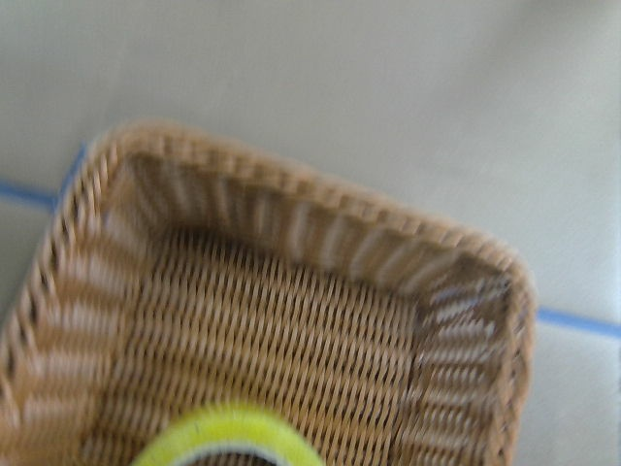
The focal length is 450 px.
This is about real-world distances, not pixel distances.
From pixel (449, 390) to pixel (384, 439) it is 51 millimeters.
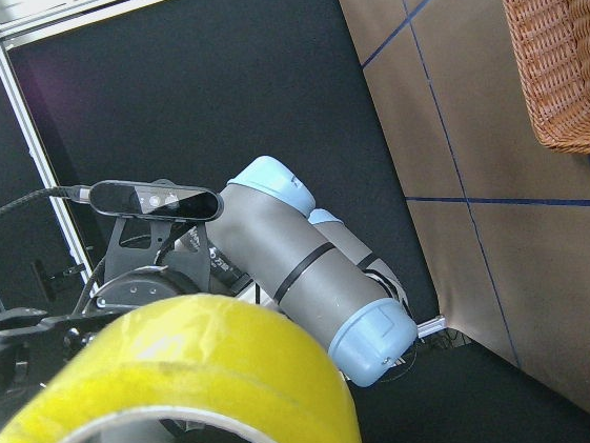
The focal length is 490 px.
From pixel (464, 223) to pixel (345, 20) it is 698 millimeters.
